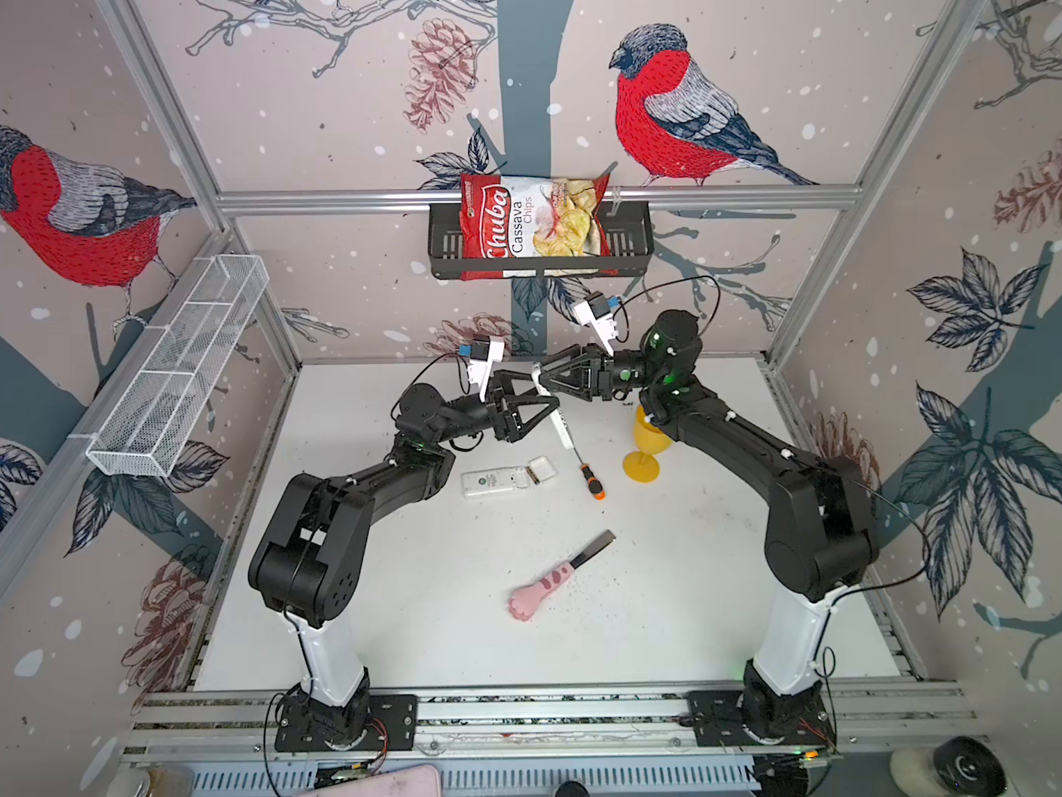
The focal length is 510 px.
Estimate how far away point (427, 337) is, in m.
1.23
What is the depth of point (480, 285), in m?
1.13
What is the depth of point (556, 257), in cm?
90.9
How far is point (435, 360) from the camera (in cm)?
64.9
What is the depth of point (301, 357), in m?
1.27
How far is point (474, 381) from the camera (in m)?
0.74
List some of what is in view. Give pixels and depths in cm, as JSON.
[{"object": "red cassava chips bag", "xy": [512, 227], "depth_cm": 88.8}]
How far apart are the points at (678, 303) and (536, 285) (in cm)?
33.2
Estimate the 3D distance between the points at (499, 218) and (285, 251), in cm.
48.2
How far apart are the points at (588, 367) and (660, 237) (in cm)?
49.6
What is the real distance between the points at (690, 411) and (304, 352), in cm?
96.8
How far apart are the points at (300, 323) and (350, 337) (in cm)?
11.6
